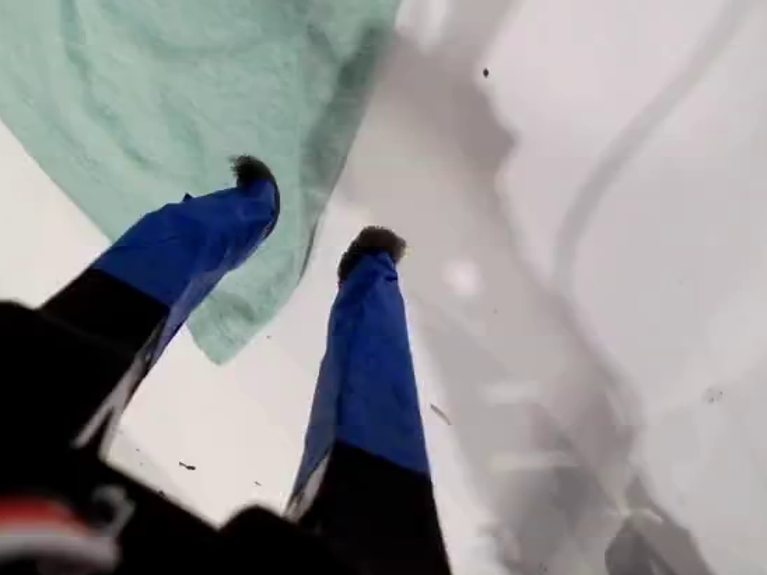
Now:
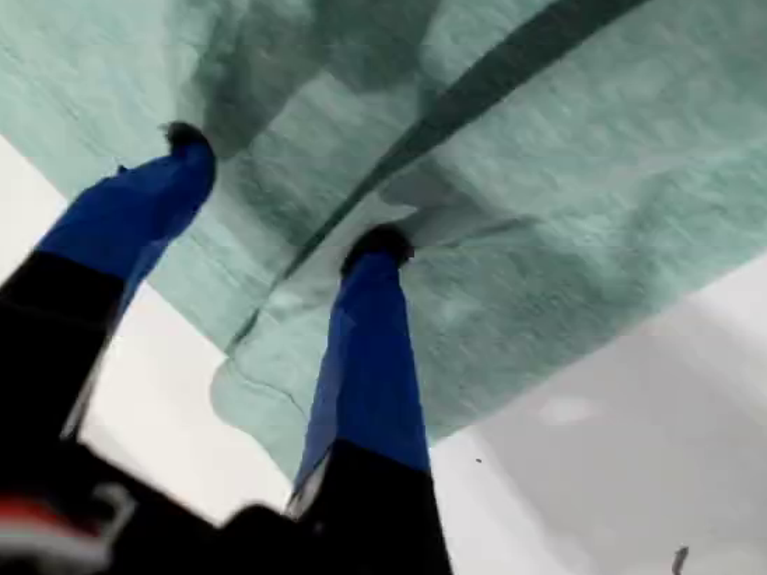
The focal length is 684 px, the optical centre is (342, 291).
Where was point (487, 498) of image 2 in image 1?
[289, 354]
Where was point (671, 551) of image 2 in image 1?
hidden
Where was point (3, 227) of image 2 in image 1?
[33, 241]
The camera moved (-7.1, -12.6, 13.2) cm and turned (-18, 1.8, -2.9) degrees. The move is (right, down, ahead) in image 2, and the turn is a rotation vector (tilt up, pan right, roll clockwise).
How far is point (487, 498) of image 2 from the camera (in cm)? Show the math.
In image 1: (289, 354)
Lens distortion: small
Without the rotation = (289, 354) rotated by (18, -1.8, 2.9) degrees = (268, 133)
Parallax in y = 133 - 498 = -365 px
Pixels from centre = 133 - 291 = -158 px
Depth = (focal length * move down - pixels from centre * move ahead) / parallax = (684 * (-12.6) - (-158) * 13.2) / (-365) = (-8618.4 - (-2085.6)) / (-365) = -6532.8 / (-365) = 17.9 cm
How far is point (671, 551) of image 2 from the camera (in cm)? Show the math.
In image 1: hidden, so can't triangulate
Depth ≈ 16.3 cm
